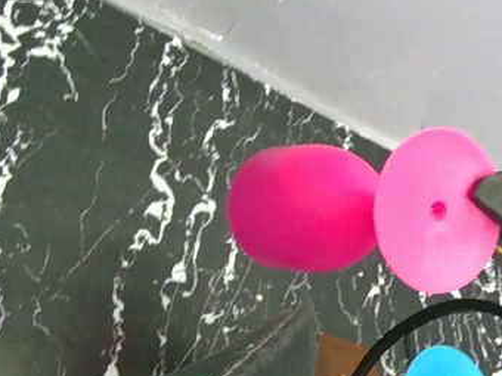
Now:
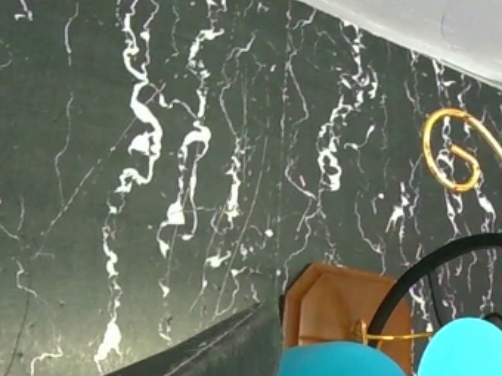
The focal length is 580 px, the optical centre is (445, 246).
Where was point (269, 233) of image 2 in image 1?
[259, 298]
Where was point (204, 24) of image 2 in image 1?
[219, 115]
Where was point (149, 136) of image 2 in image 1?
[163, 203]
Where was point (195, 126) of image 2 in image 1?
[203, 198]
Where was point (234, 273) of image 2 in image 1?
[225, 330]
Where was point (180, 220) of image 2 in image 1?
[182, 278]
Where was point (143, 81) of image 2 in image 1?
[163, 157]
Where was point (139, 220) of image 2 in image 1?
[146, 275]
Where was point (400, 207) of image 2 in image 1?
[377, 285]
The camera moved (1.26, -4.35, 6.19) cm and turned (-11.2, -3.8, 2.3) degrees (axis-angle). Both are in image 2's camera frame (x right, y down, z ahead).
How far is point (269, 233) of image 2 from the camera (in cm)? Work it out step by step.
Match in image 1: (259, 298)
Lens distortion: small
With the camera's turn undone = (259, 298) rotated by (11.2, 3.8, -2.3) degrees = (301, 191)
Shift in y = 191 − 233 = -42 px
Pixels from centre = 191 − 246 = -55 px
Depth = (focal length × move down − pixels from centre × move ahead) / shift = (580 × (-4.35) − (-55) × 6.19) / (-42) = (-2523 − (-340.45)) / (-42) = -2182.55 / (-42) = 52.0 cm
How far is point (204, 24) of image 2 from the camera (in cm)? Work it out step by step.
Match in image 1: (219, 115)
Lens distortion: small
With the camera's turn undone = (219, 115) rotated by (11.2, 3.8, -2.3) degrees = (242, 3)
Shift in x = 242 − 204 = 38 px
Pixels from centre = 242 − 445 = -203 px
Depth = (focal length × move right − pixels from centre × move ahead) / shift = (580 × 1.26 − (-203) × 6.19) / 38 = (730.8 − (-1256.57)) / 38 = 1987.37 / 38 = 52.3 cm
